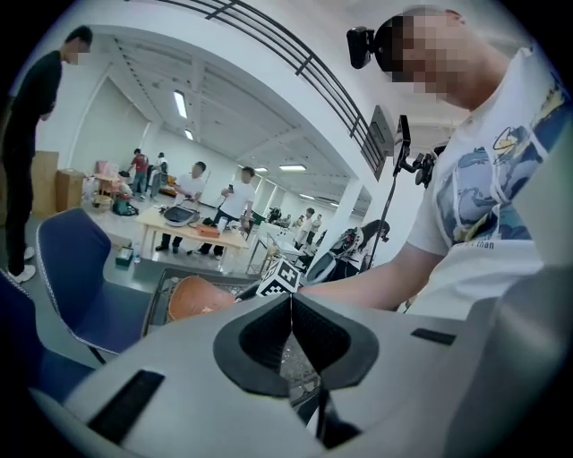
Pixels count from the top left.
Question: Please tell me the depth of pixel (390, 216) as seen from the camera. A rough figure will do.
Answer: Roughly 265 centimeters from the viewpoint.

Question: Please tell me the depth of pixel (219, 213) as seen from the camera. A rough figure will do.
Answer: Roughly 223 centimeters from the viewpoint.

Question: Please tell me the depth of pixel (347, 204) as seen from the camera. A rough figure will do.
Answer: Roughly 271 centimeters from the viewpoint.

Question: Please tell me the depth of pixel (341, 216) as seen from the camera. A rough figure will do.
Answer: Roughly 274 centimeters from the viewpoint.

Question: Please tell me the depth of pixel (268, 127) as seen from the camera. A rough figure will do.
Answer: Roughly 253 centimeters from the viewpoint.

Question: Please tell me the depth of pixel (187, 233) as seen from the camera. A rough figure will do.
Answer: Roughly 133 centimeters from the viewpoint.

